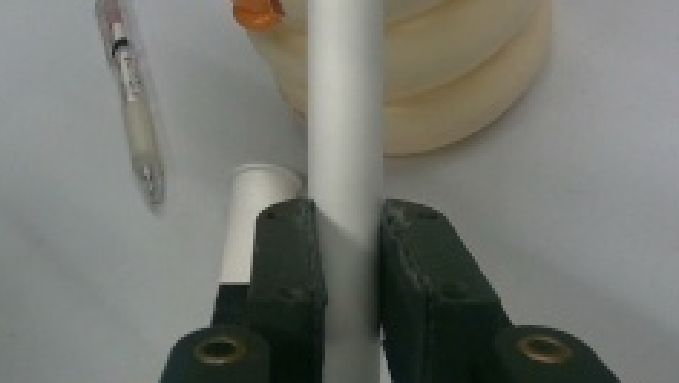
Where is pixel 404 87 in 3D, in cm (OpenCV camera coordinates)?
(1.9, -3.1, 19.0)

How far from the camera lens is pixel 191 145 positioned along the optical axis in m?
0.266

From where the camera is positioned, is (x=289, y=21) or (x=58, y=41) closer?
(x=289, y=21)

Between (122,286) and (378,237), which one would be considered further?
(122,286)

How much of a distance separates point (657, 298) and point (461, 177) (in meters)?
0.071

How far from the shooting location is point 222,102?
0.273m

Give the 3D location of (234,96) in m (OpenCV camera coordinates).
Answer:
(-0.046, -0.041, 0.273)

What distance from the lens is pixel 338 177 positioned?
0.087 m

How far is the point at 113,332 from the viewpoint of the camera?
0.231 meters

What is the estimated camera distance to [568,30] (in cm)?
24.1

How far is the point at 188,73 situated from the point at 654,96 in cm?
19.0

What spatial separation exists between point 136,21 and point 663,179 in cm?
24.9

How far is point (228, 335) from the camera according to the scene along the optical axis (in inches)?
2.61

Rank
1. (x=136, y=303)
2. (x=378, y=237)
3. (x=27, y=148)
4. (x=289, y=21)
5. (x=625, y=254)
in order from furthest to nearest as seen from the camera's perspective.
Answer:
(x=27, y=148), (x=136, y=303), (x=625, y=254), (x=289, y=21), (x=378, y=237)

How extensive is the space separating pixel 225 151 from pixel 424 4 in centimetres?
12.1

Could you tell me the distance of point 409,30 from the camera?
17.5cm

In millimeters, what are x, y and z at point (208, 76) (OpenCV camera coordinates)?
(-60, -52, 284)

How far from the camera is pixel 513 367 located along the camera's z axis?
0.216ft

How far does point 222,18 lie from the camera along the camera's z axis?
0.982ft

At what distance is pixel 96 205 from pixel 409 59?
0.513 ft

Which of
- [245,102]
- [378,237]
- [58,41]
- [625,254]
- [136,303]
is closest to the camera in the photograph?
[378,237]

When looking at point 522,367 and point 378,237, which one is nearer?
point 522,367

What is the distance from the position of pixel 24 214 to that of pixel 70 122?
50mm
